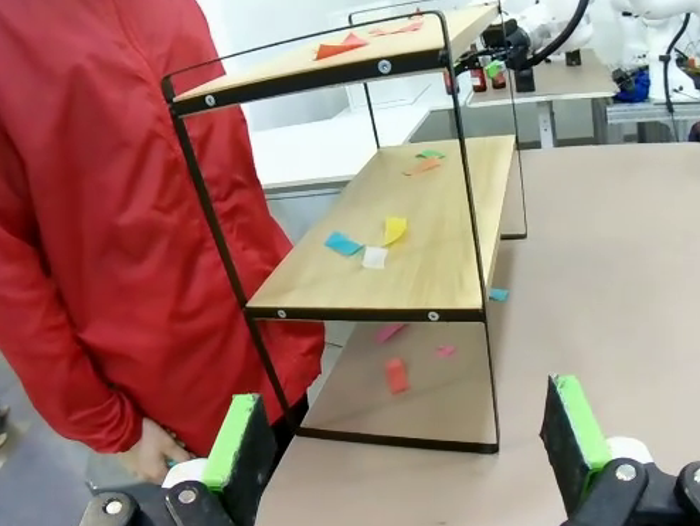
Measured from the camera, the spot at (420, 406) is 0.503 metres away.
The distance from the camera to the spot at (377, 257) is 0.447 metres.
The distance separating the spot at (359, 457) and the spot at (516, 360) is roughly 0.195 metres.
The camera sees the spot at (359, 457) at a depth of 0.463 metres.
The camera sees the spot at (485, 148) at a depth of 0.636 metres.
